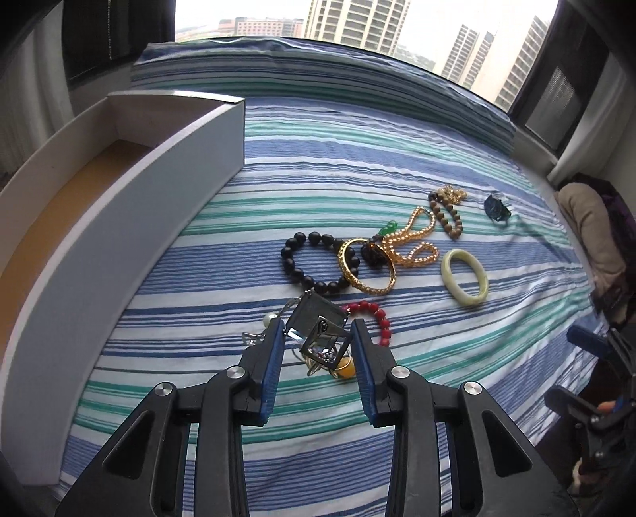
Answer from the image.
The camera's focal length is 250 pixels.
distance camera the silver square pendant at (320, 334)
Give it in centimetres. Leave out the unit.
11.4

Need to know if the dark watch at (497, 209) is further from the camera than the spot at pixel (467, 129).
Nope.

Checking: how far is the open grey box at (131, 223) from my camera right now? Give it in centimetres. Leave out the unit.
15.8

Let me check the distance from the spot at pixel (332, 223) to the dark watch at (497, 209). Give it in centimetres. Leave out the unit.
32.9

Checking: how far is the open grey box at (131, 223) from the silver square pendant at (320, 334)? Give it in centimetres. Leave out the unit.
17.4

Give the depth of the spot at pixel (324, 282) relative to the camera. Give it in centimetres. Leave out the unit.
23.9

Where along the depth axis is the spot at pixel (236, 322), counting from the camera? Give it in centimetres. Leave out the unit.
20.2

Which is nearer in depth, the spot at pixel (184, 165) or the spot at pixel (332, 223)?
spot at pixel (184, 165)

